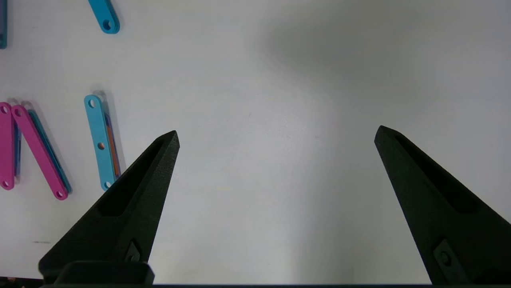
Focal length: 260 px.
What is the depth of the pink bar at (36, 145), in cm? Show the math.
Real span ≈ 12.8 cm
Opposite edges: (15, 105), (64, 199)
Span in the image = √((64 − 15)² + (199 − 105)²) = 106 px
Distance = focal length × real span / span in the image = 260 × 12.8 / 106 = 31.4 cm
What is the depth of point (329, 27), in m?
0.232
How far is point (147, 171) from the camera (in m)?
0.095
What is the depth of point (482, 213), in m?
0.074
